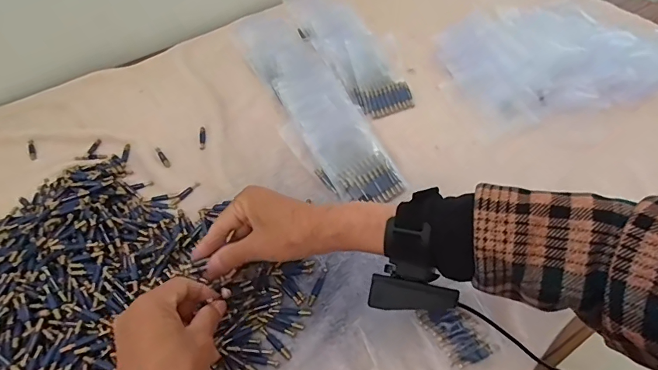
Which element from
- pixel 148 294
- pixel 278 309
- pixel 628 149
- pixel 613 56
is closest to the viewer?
pixel 148 294

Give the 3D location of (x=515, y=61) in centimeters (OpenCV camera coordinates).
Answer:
(25.6, -17.0, 56.7)

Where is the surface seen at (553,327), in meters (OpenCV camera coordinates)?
(0.194, 0.123, 0.359)

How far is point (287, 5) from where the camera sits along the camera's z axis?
2.273 ft

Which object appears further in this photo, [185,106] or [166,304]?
[185,106]

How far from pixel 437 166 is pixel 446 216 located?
19.4 centimetres

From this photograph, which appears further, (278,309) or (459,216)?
(278,309)

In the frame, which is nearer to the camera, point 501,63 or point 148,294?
point 148,294

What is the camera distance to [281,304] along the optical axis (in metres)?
0.407

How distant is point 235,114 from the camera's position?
58.9cm

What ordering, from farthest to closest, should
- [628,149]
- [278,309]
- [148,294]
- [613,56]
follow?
[613,56] > [628,149] > [278,309] > [148,294]

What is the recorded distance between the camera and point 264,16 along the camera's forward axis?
2.237 ft

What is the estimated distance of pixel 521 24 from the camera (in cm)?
61.7

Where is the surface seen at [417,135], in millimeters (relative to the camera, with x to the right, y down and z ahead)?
(113, -63, 536)

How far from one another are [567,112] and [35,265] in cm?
62.6

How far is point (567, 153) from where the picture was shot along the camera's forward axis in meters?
0.489

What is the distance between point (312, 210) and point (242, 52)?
384 mm

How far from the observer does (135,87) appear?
640 mm

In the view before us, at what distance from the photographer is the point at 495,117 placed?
1.745 ft

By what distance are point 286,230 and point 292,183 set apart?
164 mm

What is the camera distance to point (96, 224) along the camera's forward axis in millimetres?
460

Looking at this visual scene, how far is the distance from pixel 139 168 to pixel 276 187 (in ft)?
0.585

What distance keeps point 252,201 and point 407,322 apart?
17.7 cm
